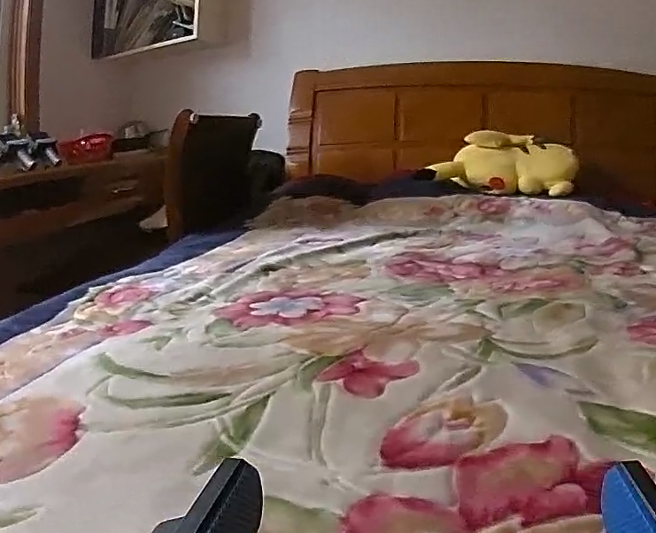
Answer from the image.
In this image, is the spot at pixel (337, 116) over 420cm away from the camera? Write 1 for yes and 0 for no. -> 0
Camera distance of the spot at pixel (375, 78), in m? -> 1.923m or so.
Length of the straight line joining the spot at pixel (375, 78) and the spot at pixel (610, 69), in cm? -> Close to 82.1cm.
